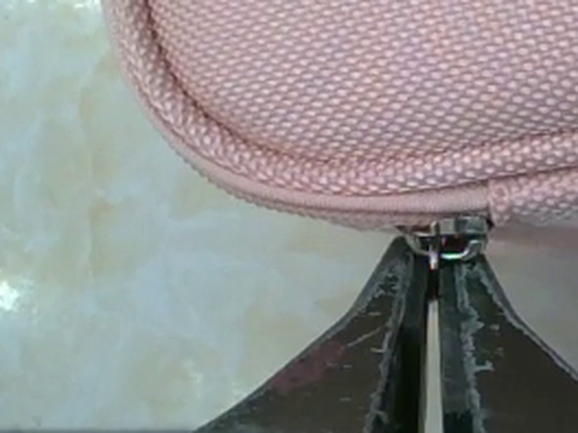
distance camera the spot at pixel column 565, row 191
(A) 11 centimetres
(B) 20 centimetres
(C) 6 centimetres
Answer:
(A) 11 centimetres
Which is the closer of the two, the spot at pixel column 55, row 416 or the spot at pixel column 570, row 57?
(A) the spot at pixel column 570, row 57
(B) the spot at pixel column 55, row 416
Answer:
(A) the spot at pixel column 570, row 57
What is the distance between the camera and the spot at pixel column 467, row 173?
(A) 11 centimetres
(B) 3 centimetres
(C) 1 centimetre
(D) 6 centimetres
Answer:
(A) 11 centimetres
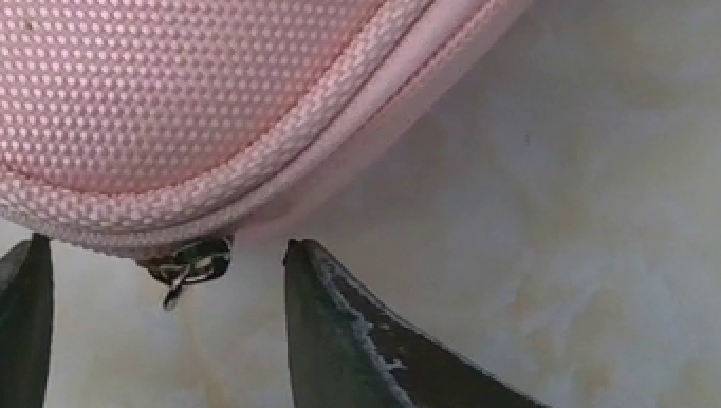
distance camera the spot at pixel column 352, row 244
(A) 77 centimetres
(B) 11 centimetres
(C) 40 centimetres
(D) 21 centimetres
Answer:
(D) 21 centimetres
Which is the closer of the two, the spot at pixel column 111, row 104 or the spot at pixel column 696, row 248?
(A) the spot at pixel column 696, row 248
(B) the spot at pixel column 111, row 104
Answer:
(B) the spot at pixel column 111, row 104
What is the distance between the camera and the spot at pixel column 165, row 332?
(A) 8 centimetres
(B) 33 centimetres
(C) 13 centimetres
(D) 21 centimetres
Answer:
(D) 21 centimetres
